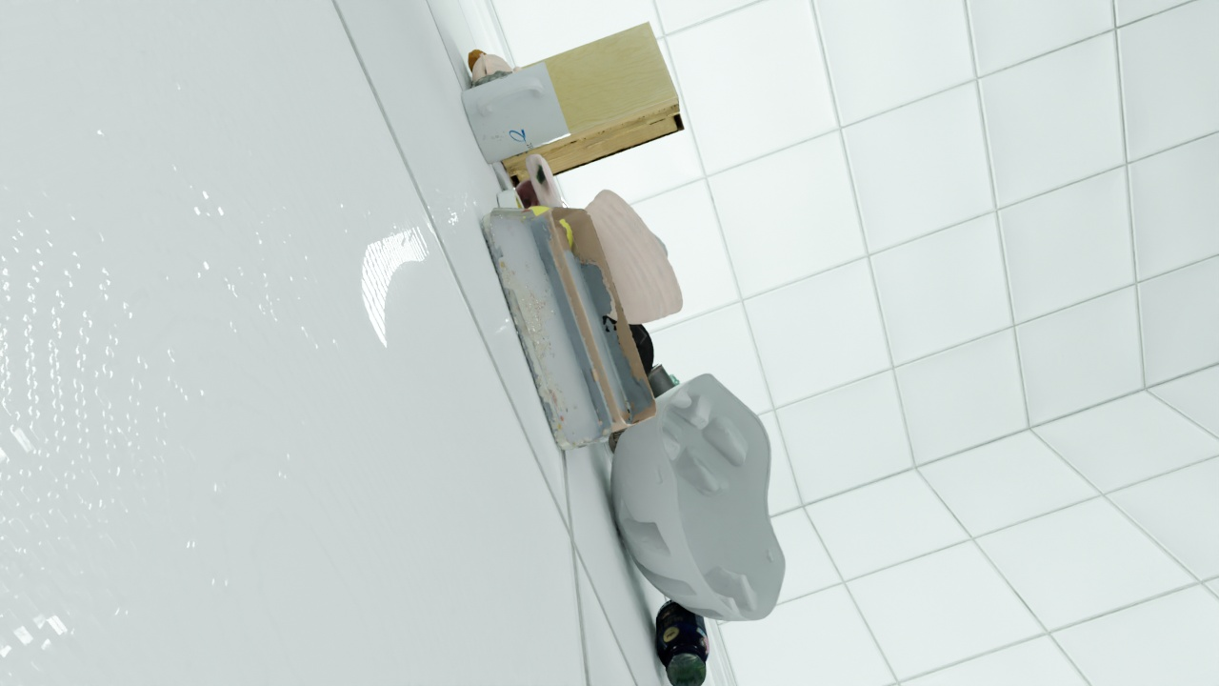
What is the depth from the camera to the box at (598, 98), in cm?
120.0
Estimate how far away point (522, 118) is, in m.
0.908
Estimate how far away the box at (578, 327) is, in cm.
78.6
